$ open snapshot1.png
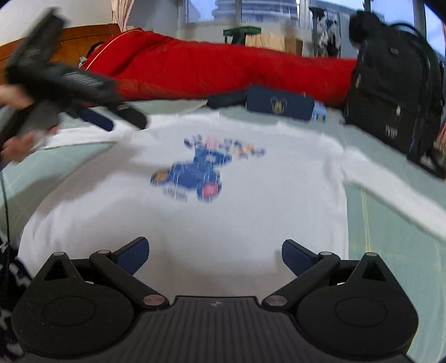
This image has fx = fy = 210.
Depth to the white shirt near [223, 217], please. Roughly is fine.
23 cm.

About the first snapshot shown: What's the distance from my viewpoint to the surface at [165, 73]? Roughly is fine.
70 cm.

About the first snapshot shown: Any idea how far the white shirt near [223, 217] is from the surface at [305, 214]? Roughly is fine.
10 cm.

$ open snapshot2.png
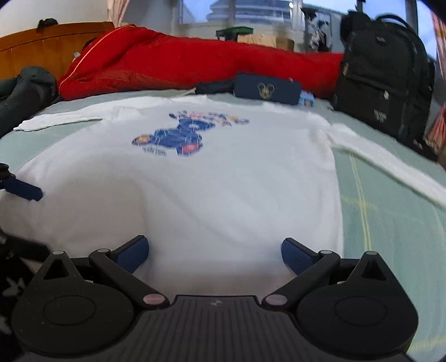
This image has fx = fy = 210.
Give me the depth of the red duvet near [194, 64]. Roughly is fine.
68 cm.

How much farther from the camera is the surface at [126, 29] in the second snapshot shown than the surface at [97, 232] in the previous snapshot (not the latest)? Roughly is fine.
56 cm.

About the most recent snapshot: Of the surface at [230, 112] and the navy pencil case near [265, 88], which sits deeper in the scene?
The navy pencil case near [265, 88].

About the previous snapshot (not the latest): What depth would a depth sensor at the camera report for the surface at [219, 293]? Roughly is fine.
16 cm.

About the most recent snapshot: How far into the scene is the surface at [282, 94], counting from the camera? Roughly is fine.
53 cm.

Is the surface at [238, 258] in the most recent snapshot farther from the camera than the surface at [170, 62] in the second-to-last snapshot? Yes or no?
No.

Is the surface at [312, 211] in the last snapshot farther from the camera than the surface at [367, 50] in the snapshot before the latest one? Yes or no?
No.

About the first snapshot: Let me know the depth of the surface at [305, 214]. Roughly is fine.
23 cm.

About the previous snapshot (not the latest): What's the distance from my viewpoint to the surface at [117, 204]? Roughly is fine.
25 cm.

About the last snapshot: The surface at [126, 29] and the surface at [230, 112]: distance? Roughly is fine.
95 cm.

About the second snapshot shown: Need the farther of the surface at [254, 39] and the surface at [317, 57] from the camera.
The surface at [254, 39].

